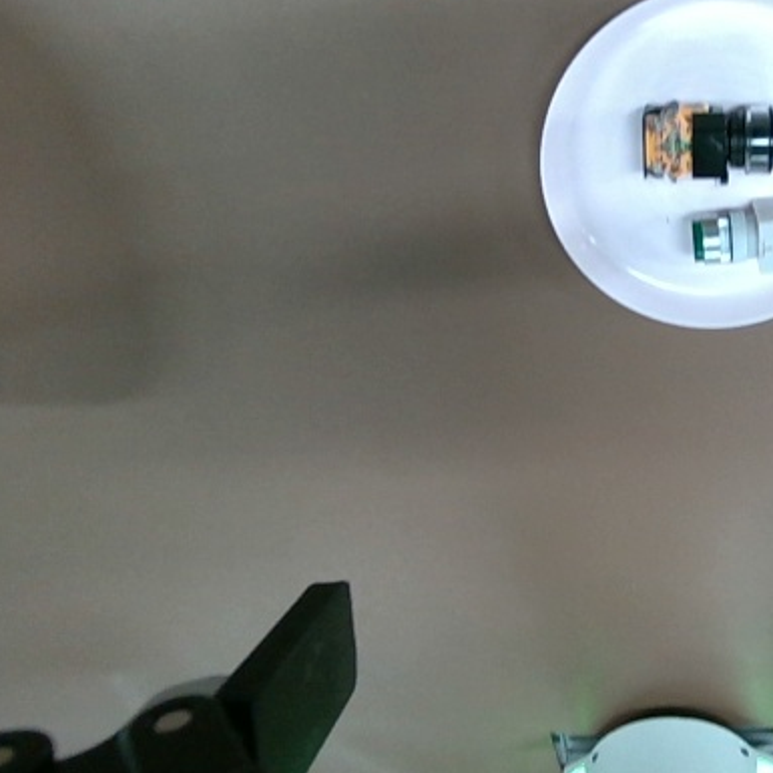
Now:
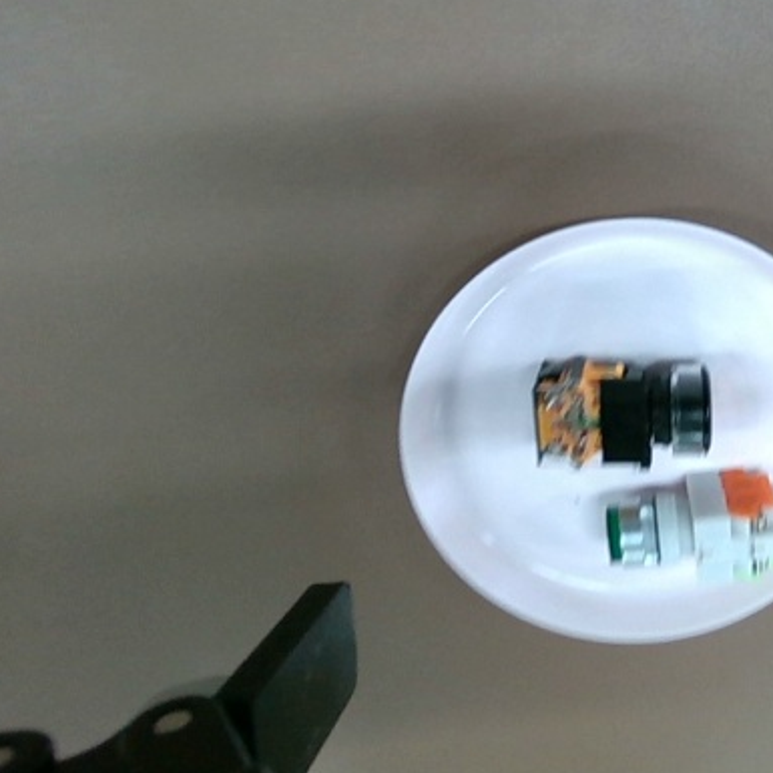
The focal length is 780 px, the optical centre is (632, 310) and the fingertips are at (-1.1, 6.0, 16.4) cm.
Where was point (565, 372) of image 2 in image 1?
[664, 109]
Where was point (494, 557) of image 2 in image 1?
[606, 260]
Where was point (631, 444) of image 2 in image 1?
[714, 163]
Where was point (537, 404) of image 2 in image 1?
[644, 131]
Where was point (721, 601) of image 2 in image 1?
out of view
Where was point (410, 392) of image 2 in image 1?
[548, 125]
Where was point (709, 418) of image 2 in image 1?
out of view
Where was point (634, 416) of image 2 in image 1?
[718, 140]
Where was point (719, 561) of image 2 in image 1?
out of view
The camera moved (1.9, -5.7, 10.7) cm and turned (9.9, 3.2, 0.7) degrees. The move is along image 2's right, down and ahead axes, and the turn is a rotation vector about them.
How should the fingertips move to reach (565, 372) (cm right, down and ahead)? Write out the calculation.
In image 1: (664, 109)
Lens distortion: small
With the camera's turn undone = (664, 109) rotated by (-9.9, -3.2, -0.7) degrees = (618, 248)
Disparity in y = 248 - 372 = -124 px
Pixels from centre = 248 - 310 = -62 px
Depth = (focal length * move down - pixels from centre * move ahead) / disparity = (780 * (-5.7) - (-62) * 10.7) / (-124) = (-4446 - (-663.4)) / (-124) = -3782.6 / (-124) = 30.5 cm
Right of the camera = (x - centre x) * depth / focal length = (565 - 632) * 30.5 / 780 = -2.6 cm
Down from the camera = (y - centre y) * depth / focal length = (372 - 310) * 30.5 / 780 = 2.4 cm
Offset = (right, down, depth) - fingertips = (-2.6, 2.4, 30.5) - (-1.1, 6.0, 16.4) = (-1.5, -3.6, 14.1) cm
Is that point where the fingertips would close? no
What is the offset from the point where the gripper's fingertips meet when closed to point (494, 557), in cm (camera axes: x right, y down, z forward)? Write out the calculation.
In image 1: (606, 260)
Lens distortion: small
With the camera's turn undone = (606, 260) rotated by (-9.9, -3.2, -0.7) degrees = (562, 396)
Disparity in y = 396 - 557 = -161 px
Pixels from centre = 396 - 310 = 86 px
Depth = (focal length * move down - pixels from centre * move ahead) / disparity = (780 * (-5.7) - 86 * 10.7) / (-161) = (-4446 - 920.2) / (-161) = -5366.2 / (-161) = 33.3 cm
Right of the camera = (x - centre x) * depth / focal length = (494 - 632) * 33.3 / 780 = -5.9 cm
Down from the camera = (y - centre y) * depth / focal length = (557 - 310) * 33.3 / 780 = 10.5 cm
Offset = (right, down, depth) - fingertips = (-5.9, 10.5, 33.3) - (-1.1, 6.0, 16.4) = (-4.8, 4.5, 16.9) cm
Is that point where the fingertips would close? no
